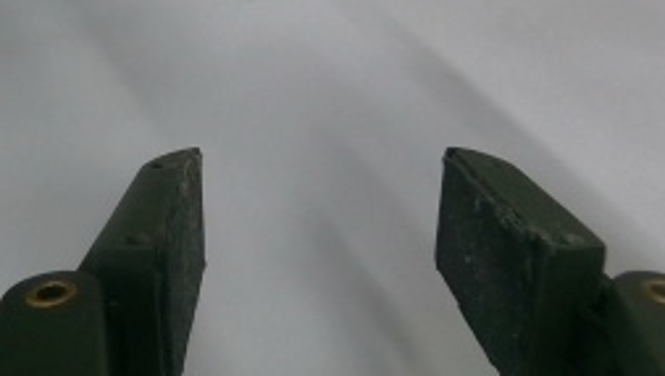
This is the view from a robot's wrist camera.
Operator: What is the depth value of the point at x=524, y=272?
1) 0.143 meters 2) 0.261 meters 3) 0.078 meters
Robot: 3)
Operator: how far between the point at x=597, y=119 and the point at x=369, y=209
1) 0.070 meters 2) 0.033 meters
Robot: 1)
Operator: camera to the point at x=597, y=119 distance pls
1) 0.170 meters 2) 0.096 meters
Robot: 1)
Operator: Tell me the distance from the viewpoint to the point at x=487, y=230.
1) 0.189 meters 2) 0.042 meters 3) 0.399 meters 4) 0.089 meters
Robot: 4)
